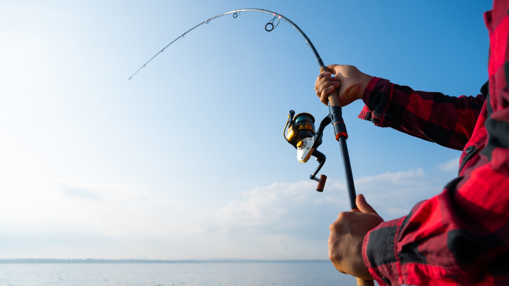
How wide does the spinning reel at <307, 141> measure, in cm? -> About 9.3 cm.
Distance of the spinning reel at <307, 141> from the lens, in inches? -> About 27.9 in from the camera.
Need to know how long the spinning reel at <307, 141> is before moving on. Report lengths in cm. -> I'd say 18.3 cm.
